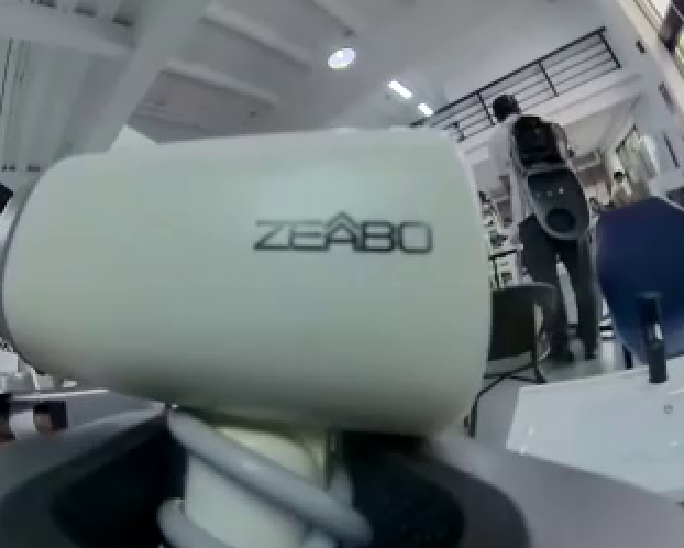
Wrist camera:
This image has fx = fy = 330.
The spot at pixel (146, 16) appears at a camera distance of 126 centimetres.
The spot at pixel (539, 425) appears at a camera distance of 68 centimetres.
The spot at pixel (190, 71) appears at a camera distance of 515 centimetres.
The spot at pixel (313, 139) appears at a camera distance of 7 centimetres.
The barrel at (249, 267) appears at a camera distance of 6 centimetres.
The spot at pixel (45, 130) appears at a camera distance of 180 centimetres.
